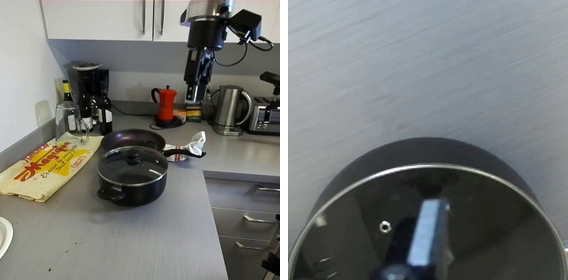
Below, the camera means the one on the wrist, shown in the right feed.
the spot at (x=521, y=117) depth from viewpoint (mm) = 546
true distance the spot at (x=312, y=34) to the lid at pixel (x=505, y=240) (mm) = 264
depth of the spot at (x=312, y=34) (mm) = 517
3D distance between the spot at (x=521, y=117) and the spot at (x=424, y=265) (mm) = 439
Euclidean distance the spot at (x=481, y=47) to the spot at (x=335, y=155) (mm) = 183
the lid at pixel (x=505, y=240) observed depth (mm) = 478
estimated depth of the spot at (x=335, y=155) (mm) = 551
